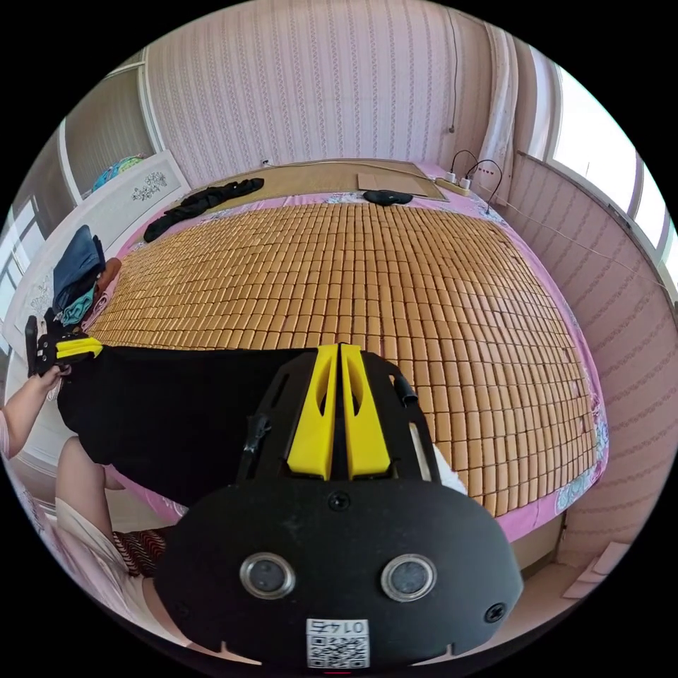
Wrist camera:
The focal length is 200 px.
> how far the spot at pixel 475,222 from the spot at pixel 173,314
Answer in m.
1.027 meters.
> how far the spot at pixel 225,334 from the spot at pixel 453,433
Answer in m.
0.425 meters.
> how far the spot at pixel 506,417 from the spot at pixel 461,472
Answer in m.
0.120 meters.
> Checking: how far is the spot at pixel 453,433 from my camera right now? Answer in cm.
23.9 centimeters.
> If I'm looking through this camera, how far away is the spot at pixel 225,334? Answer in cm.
34.6 centimeters.
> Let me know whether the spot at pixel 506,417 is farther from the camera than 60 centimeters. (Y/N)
N.
